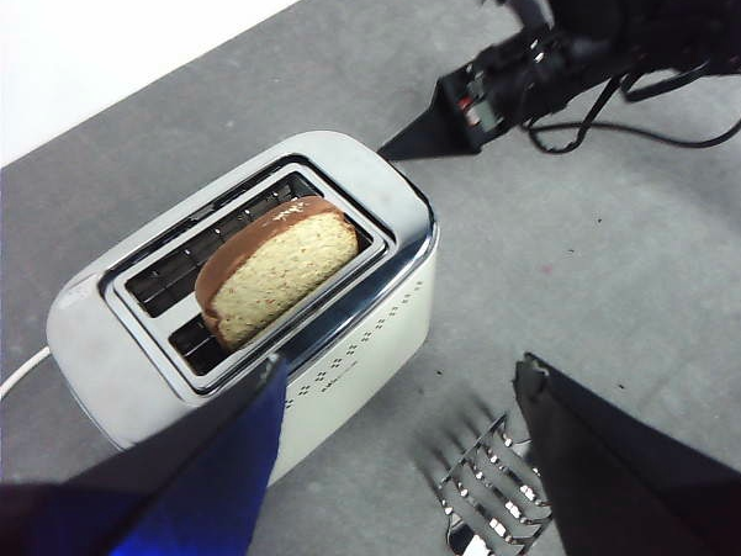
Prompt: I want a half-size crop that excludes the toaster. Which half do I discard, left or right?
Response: left

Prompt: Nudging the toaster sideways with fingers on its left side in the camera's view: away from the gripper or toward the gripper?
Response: toward the gripper

